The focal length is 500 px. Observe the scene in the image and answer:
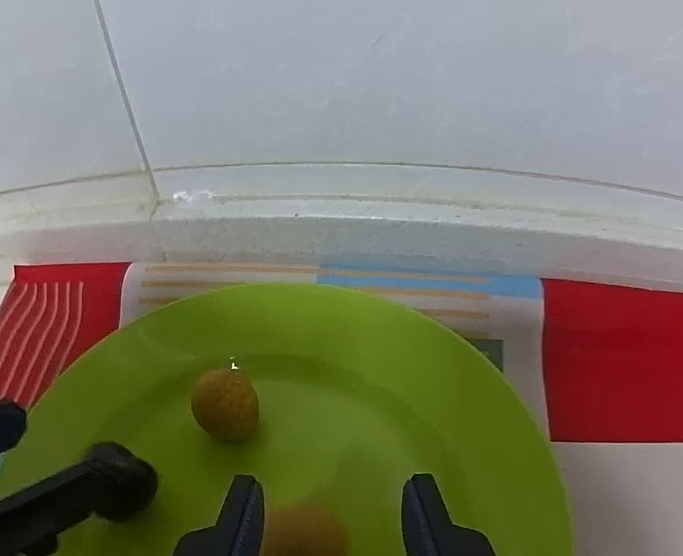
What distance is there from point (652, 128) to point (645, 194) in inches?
1.38

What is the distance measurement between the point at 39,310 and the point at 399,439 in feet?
0.648

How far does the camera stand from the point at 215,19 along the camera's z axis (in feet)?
0.573

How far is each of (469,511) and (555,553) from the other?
3.3 cm

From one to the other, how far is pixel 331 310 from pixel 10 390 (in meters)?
0.164

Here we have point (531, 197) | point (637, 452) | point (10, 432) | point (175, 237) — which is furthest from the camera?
point (175, 237)

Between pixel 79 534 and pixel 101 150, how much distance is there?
0.176 meters

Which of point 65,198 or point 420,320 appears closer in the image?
point 420,320

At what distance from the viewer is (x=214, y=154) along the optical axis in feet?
0.725

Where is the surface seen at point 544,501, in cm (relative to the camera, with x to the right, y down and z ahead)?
(6.8, 7.2, 14.4)

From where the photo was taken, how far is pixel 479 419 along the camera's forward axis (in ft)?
0.560

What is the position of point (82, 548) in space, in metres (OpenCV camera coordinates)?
(-0.098, 0.098, 0.149)

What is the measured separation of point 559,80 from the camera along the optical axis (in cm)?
17.4

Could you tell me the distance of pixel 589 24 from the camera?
0.155 meters

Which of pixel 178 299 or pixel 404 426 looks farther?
pixel 178 299

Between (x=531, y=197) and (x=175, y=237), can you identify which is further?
(x=175, y=237)

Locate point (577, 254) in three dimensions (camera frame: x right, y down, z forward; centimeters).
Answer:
(10.7, -1.4, 21.2)

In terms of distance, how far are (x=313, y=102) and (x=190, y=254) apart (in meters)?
0.098

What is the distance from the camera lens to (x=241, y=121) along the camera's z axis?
208mm

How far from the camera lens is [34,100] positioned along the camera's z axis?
0.202 meters

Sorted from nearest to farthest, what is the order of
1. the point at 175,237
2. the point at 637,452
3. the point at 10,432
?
the point at 10,432, the point at 637,452, the point at 175,237

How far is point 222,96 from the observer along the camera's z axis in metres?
0.199

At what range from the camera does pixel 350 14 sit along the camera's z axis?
169mm
